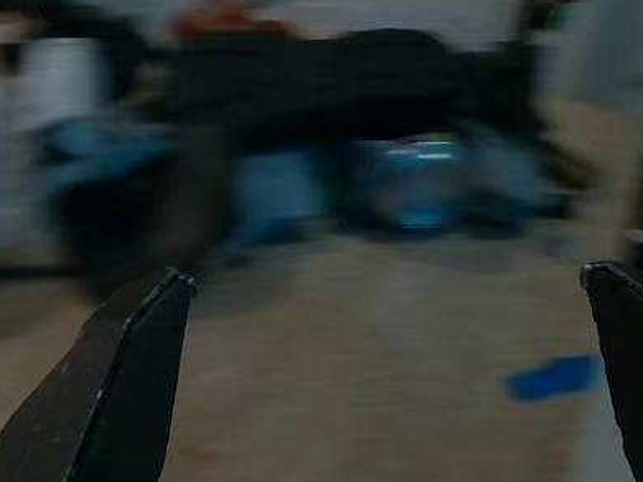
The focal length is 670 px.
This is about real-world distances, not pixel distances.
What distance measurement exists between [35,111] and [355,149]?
6.96 inches

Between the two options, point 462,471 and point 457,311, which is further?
point 457,311

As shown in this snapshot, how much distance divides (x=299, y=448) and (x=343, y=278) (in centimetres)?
11.6

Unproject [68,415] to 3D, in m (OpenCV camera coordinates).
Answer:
(-0.026, 0.018, 0.071)

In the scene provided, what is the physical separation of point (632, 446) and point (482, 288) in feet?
0.931

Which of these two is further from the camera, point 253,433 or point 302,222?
point 302,222

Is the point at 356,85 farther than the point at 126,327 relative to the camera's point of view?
Yes

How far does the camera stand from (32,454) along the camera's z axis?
0.226ft

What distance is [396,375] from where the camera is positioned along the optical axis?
0.994 ft

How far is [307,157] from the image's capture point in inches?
15.76

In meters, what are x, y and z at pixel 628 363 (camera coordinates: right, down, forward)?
(0.042, 0.017, 0.093)

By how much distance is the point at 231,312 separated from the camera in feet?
1.063

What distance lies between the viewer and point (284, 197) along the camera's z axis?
1.252ft

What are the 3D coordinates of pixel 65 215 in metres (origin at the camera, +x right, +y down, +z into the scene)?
(-0.124, -0.013, 0.334)

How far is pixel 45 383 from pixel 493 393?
0.824 feet

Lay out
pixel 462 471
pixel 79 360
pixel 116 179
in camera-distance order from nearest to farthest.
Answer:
pixel 79 360 → pixel 462 471 → pixel 116 179

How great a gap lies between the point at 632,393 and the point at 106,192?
296 mm

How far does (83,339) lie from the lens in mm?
84

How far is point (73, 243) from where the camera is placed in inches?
12.98

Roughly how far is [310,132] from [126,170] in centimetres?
11.0

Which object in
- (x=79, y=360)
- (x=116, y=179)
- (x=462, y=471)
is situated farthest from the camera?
(x=116, y=179)

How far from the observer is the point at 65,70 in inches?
14.83

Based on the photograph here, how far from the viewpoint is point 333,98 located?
399mm
